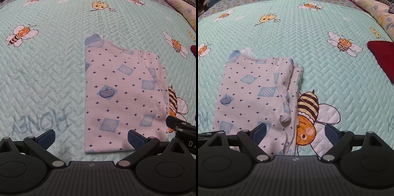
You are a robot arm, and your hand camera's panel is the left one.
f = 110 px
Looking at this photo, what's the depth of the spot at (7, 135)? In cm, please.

around 17 cm

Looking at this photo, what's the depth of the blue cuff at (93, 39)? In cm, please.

around 22 cm

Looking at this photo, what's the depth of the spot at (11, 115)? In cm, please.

around 19 cm

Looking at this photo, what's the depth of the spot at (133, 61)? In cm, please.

around 23 cm

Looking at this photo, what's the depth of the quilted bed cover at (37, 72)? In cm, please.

around 23 cm

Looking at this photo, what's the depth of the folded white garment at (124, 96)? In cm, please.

around 20 cm

